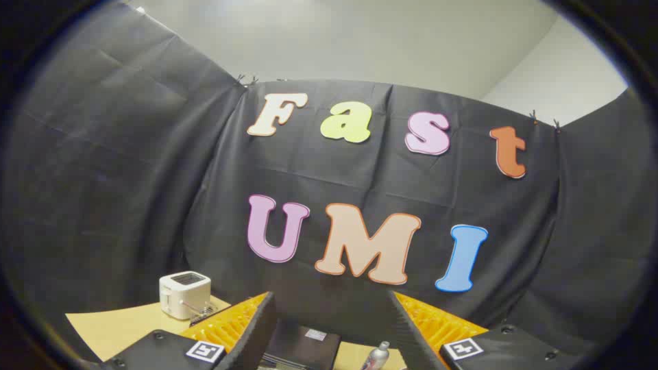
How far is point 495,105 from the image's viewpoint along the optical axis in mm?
784

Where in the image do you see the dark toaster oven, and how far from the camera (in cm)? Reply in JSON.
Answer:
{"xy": [298, 362], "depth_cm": 33.5}

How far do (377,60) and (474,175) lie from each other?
4.473 ft

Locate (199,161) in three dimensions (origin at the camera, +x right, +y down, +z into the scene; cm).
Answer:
(-68.0, -15.9, 104.1)

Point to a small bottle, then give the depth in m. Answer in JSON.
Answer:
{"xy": [374, 360], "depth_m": 0.433}

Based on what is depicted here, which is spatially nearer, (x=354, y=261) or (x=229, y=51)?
(x=354, y=261)

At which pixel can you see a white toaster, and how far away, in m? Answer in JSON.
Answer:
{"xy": [185, 293], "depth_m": 0.604}

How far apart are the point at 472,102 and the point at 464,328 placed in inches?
43.10

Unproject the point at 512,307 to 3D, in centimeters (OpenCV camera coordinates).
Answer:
(77.7, 56.8, 55.1)

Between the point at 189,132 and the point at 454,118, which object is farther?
the point at 189,132

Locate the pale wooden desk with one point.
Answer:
[118,324]

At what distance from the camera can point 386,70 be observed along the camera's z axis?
1535 millimetres

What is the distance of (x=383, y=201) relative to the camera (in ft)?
2.683

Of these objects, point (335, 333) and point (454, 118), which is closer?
point (335, 333)

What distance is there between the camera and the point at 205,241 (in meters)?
0.993

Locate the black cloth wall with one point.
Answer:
(98, 190)

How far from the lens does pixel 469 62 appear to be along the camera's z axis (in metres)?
1.399

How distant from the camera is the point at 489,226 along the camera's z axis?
2.212 ft

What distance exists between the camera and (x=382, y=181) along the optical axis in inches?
33.11

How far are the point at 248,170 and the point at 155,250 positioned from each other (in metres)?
0.663

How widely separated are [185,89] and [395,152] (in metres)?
1.101

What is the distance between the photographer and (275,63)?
151.6cm
